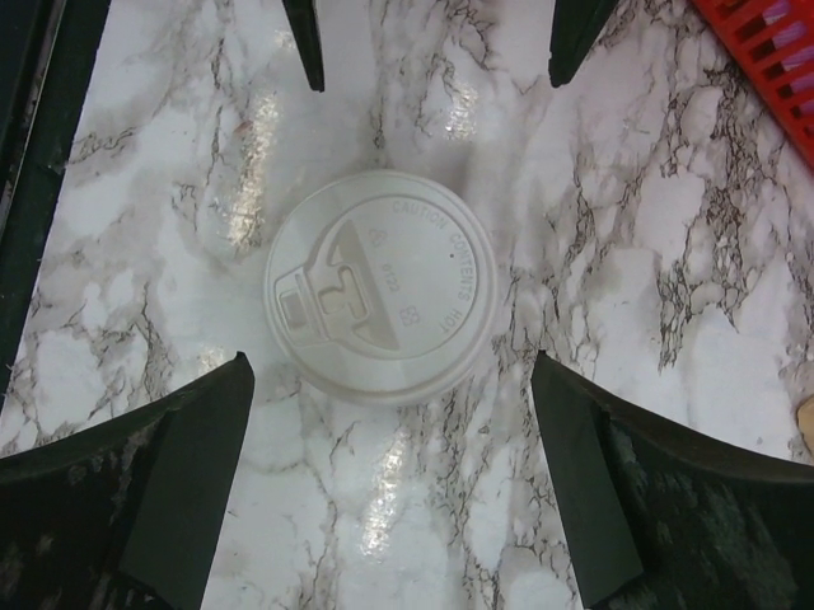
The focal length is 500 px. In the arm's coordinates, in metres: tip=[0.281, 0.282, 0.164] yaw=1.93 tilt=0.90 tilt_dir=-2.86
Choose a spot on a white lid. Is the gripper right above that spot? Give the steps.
White lid: at (382, 286)
Going straight down, the gripper lands at: (385, 366)
Error right in the picture ≈ -0.001 m
Error up in the picture ≈ 0.027 m
Picture right, in the arm's axes = (cos(yaw), sin(yaw)) = (cos(1.93), sin(1.93)) = (-0.352, 0.936)
Picture up, in the arm's axes = (-sin(yaw), cos(yaw)) = (-0.936, -0.352)
Move = error right × picture right + error up × picture up = -0.001 × (-0.352, 0.936) + 0.027 × (-0.936, -0.352) = (-0.025, -0.010) m
New position = tip + move = (0.281, 0.282) + (-0.025, -0.010) = (0.256, 0.272) m
Length of the move = √((-0.025)² + (-0.010)²) = 0.027 m
Lined up (within 0.02 m)? 0.027 ≥ 0.02, so no
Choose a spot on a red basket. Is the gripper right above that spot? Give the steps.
Red basket: at (762, 51)
Going straight down, the gripper lands at: (385, 366)
Error right in the picture ≈ 0.230 m
Error up in the picture ≈ 0.173 m
Picture right, in the arm's axes = (cos(yaw), sin(yaw)) = (cos(1.93), sin(1.93)) = (-0.352, 0.936)
Picture up, in the arm's axes = (-sin(yaw), cos(yaw)) = (-0.936, -0.352)
Move = error right × picture right + error up × picture up = 0.230 × (-0.352, 0.936) + 0.173 × (-0.936, -0.352) = (-0.243, 0.154) m
New position = tip + move = (0.281, 0.282) + (-0.243, 0.154) = (0.038, 0.436) m
Length of the move = √((-0.243)² + 0.154²) = 0.288 m
Lined up (within 0.02 m)? 0.288 ≥ 0.02, so no
